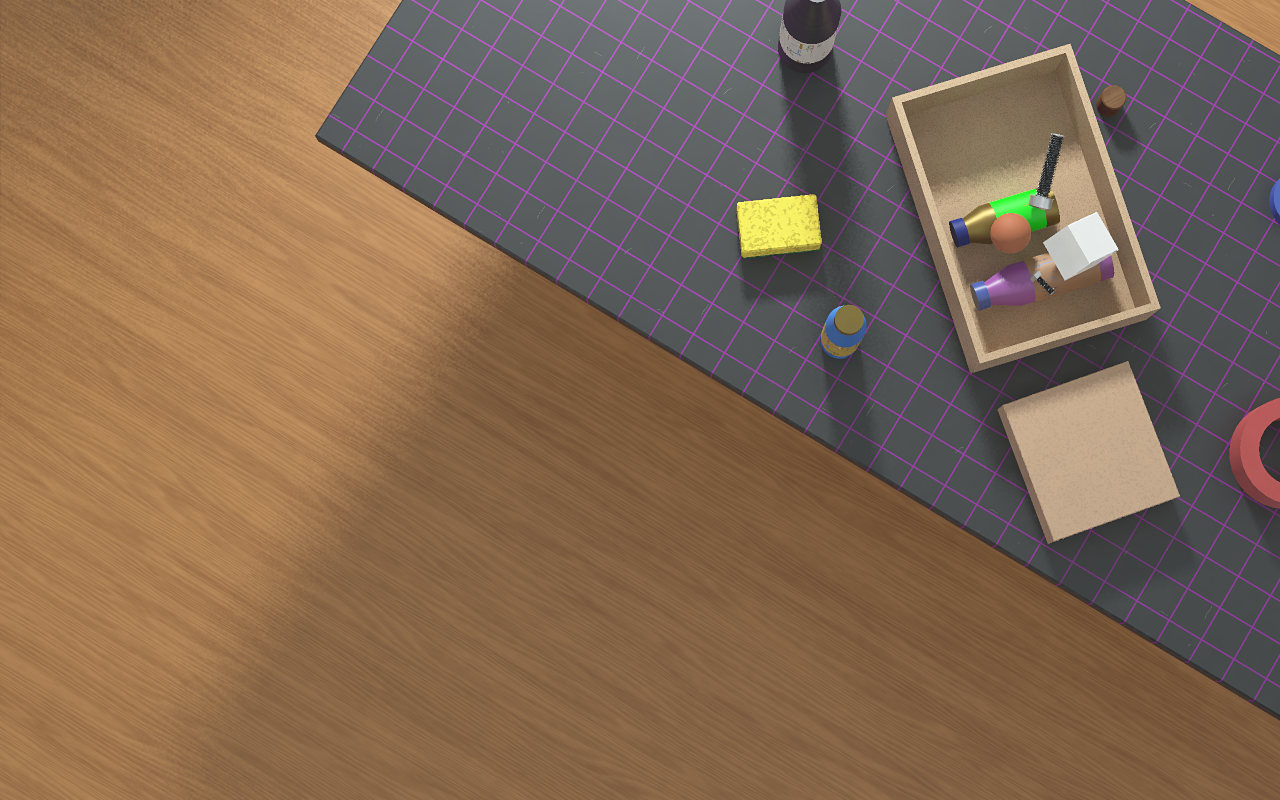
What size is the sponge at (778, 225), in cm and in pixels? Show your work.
Real size ≈ 8.7 cm
Edge pixels: (738, 230), (818, 222)
Size in pixels = √((818 - 738)² + (230 - 222)²) = 80 px
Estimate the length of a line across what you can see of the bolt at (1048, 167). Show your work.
Real size ≈ 8.0 cm
Edge pixels: (1038, 208), (1057, 134)
Size in pixels = √((1057 - 1038)² + (208 - 134)²) = 76 px
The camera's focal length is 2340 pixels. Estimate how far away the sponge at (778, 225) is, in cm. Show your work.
Distance from the camera = focal length × real size / size in pixels = 2340 × 8.7 / 80 = 254.5 cm
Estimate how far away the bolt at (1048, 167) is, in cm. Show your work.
Distance from the camera = focal length × real size / size in pixels = 2340 × 8.0 / 76 = 246.3 cm
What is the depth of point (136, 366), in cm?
316.5
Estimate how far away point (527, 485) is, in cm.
313.8
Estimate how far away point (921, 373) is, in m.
2.531
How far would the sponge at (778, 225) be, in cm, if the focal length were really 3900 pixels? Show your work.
Distance from the camera = focal length × real size / size in pixels = 3900 × 8.7 / 80 = 424.1 cm
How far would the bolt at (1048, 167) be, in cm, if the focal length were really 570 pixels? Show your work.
Distance from the camera = focal length × real size / size in pixels = 570 × 8.0 / 76 = 60.0 cm
